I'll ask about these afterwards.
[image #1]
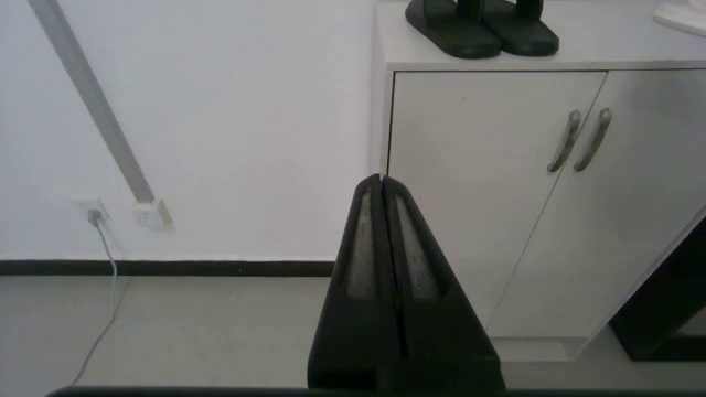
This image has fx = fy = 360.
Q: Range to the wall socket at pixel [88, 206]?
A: 93.9 centimeters.
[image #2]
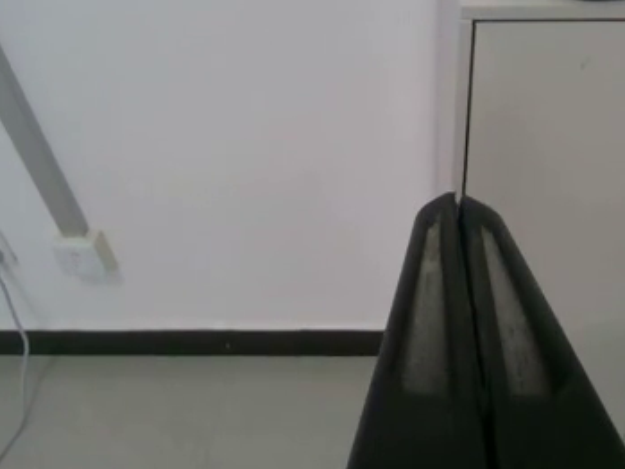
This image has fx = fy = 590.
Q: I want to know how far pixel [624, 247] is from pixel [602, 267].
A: 3.1 centimeters.
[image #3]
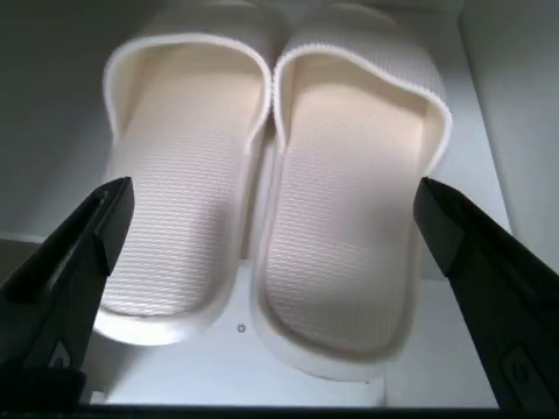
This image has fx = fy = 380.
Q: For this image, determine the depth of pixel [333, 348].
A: 14.5 centimeters.
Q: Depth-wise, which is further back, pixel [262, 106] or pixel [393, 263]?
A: Pixel [262, 106].
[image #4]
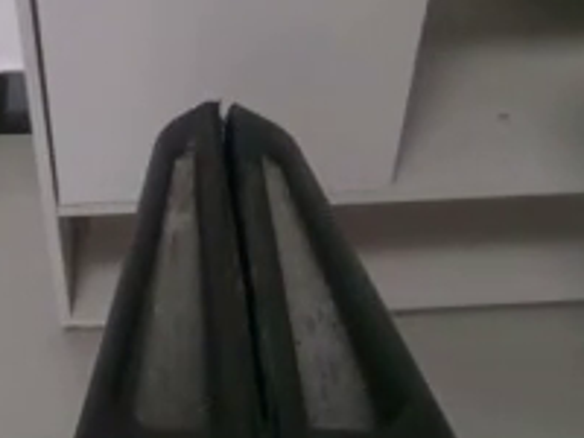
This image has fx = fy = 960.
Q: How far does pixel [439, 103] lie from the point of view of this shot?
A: 82.1 centimeters.
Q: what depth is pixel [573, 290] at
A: 88.6 centimeters.
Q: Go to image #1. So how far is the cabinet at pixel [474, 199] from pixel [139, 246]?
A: 95.2 centimeters.
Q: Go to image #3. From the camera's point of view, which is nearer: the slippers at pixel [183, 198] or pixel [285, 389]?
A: The slippers at pixel [183, 198].
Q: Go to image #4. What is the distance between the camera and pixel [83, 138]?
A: 65.0 centimeters.
